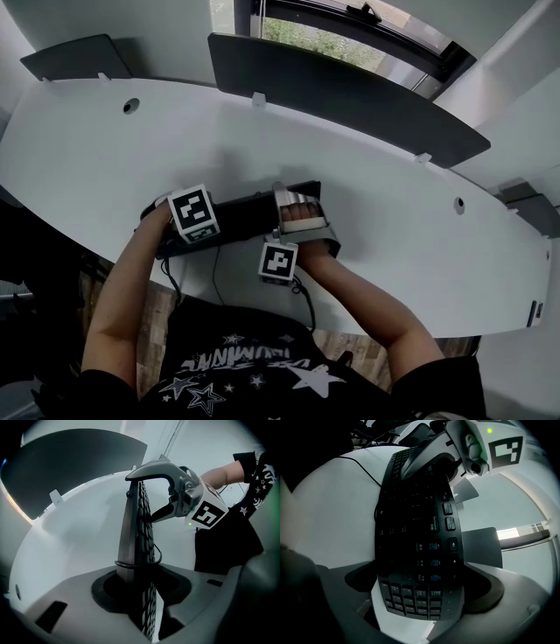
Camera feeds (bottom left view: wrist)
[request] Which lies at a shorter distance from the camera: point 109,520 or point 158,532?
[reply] Point 109,520
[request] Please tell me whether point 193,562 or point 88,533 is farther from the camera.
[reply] Point 193,562
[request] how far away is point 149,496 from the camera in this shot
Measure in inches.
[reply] ~11.3 inches
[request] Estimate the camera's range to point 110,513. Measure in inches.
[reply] ~7.2 inches
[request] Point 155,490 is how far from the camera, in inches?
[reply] ~13.5 inches
